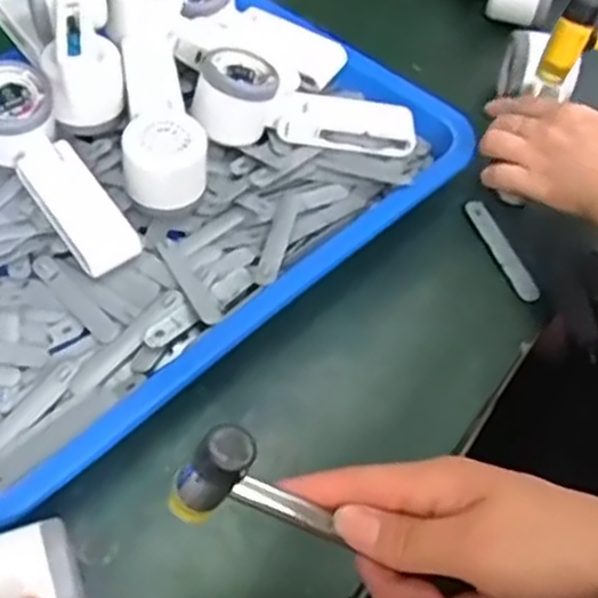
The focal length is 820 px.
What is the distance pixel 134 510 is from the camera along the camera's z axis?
46.5cm

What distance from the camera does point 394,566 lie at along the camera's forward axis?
0.36 meters

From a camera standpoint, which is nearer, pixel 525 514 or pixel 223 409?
pixel 525 514

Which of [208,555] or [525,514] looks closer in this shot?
[525,514]

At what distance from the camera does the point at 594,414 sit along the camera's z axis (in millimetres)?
540

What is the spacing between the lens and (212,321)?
522 millimetres

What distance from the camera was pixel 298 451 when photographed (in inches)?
19.60

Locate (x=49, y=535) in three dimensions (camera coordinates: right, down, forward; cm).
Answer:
(-12.5, 11.8, 40.1)

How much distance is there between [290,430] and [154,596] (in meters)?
0.13

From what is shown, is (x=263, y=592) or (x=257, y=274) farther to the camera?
(x=257, y=274)

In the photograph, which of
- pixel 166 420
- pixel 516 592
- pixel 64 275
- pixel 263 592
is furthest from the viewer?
pixel 64 275

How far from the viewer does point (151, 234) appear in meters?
0.58

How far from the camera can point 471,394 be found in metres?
0.54

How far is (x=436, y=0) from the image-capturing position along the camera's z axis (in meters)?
0.86

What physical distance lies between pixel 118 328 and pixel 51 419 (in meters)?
0.07

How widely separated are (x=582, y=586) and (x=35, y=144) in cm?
44.1

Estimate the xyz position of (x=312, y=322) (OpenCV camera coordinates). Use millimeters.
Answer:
(8, 16, 573)

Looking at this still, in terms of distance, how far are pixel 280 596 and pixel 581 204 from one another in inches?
12.80

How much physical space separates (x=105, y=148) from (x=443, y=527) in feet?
1.31

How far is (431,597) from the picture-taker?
36.0 cm

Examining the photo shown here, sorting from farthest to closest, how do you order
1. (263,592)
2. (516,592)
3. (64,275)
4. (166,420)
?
(64,275) → (166,420) → (263,592) → (516,592)

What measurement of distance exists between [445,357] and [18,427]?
281mm

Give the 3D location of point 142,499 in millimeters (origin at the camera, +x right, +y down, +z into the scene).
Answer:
(-91, 116, 470)
